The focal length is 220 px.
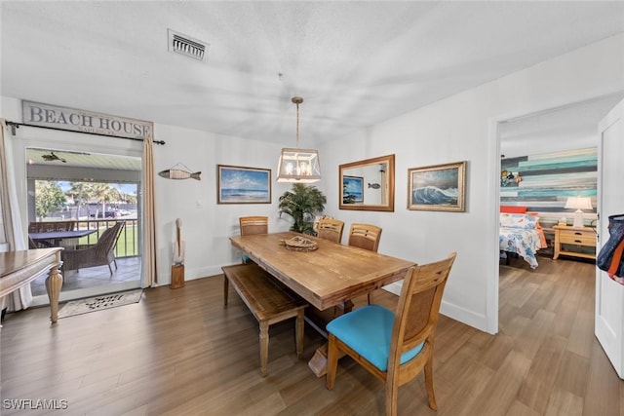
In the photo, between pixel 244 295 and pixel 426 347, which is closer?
pixel 426 347

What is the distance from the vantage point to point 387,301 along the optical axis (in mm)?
2854

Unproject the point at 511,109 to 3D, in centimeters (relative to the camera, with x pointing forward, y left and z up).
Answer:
(203, -188, 93)

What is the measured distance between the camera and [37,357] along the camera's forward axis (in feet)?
5.92

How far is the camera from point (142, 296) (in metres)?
2.96

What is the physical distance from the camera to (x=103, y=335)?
2102 mm

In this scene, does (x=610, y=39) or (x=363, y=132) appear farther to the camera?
(x=363, y=132)

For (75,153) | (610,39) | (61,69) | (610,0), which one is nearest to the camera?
(610,0)

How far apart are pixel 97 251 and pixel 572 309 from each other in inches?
251

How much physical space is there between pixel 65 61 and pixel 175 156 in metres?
1.68

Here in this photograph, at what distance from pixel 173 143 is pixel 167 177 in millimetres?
556

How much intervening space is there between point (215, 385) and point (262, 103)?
2.78m

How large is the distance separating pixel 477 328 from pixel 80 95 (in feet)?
16.5

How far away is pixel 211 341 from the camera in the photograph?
6.66 ft

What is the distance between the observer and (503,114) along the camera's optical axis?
208 cm

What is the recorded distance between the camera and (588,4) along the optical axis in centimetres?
131

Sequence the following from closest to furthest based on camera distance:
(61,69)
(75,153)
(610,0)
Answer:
(610,0) → (61,69) → (75,153)

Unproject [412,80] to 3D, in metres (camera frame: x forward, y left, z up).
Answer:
(2.13, -1.00, 1.26)

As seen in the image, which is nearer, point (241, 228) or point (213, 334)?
point (213, 334)

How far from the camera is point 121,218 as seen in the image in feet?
11.2

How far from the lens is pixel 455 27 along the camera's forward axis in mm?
1483

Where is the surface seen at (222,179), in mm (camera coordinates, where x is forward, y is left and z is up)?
(3893, 1608, 510)

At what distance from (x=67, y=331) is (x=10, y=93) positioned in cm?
266
